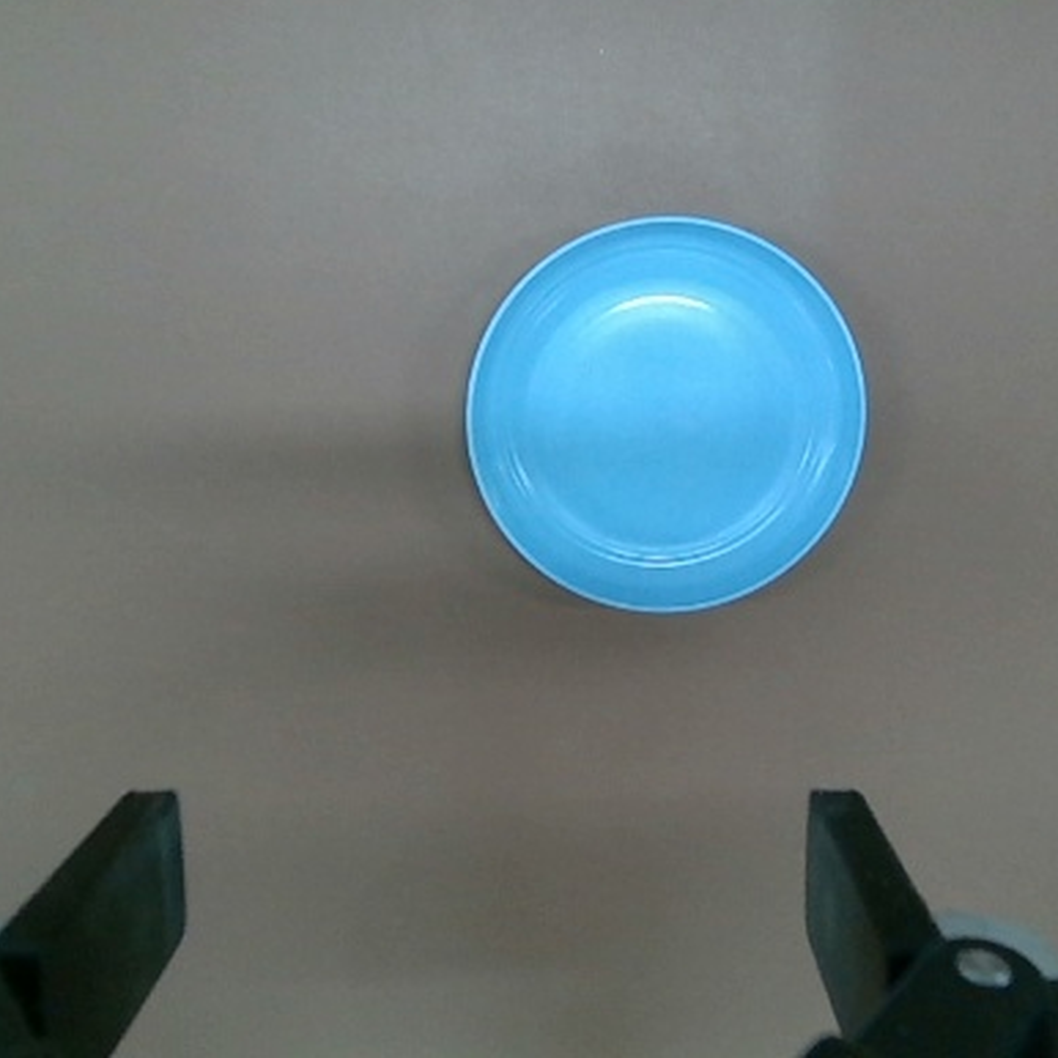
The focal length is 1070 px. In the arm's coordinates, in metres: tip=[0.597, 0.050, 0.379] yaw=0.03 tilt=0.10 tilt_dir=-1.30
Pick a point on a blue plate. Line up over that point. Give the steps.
Blue plate: at (667, 415)
Spot straight below the gripper: (527, 402)
Offset right in the picture: about 0.071 m
Offset up in the picture: about -0.009 m
Picture right, in the arm's axes = (cos(yaw), sin(yaw)) = (cos(0.03), sin(0.03)) = (1.000, 0.030)
Picture up, in the arm's axes = (-sin(yaw), cos(yaw)) = (-0.030, 1.000)
Move = offset right * picture right + offset up * picture up = 0.071 * (1.000, 0.030) + (-0.009) * (-0.030, 1.000) = (0.071, -0.007) m
Target = tip + move = (0.597, 0.050) + (0.071, -0.007) = (0.668, 0.043) m
Length of the move = sqrt(0.071^2 + (-0.007)^2) = 0.071 m
Lined up already (within 0.02 m)? 0.071 >= 0.02, so no
